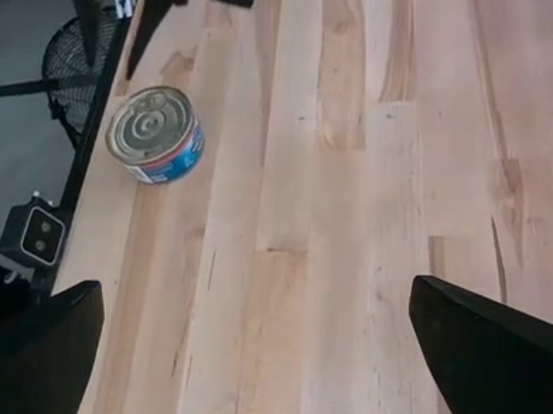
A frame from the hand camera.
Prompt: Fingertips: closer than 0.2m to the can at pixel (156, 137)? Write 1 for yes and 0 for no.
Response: 0

